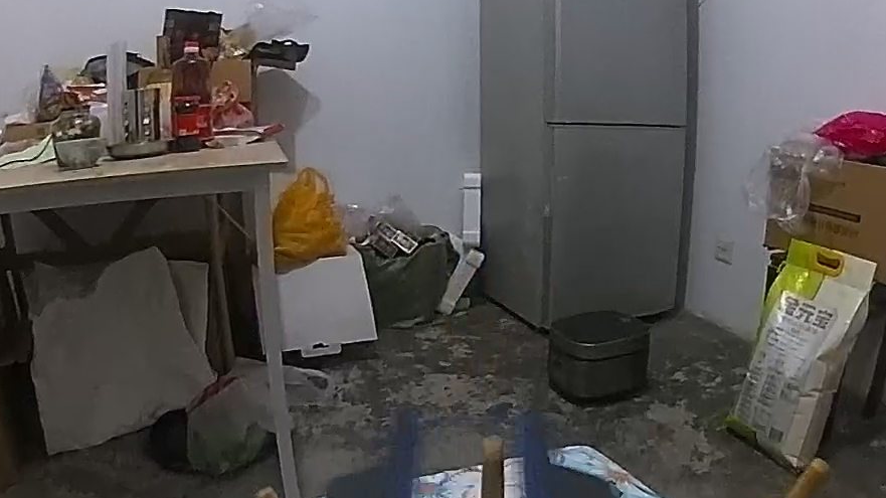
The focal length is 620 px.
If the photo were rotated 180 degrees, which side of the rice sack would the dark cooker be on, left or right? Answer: right
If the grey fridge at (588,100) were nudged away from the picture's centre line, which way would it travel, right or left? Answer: right
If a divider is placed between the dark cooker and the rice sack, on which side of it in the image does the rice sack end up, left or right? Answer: right
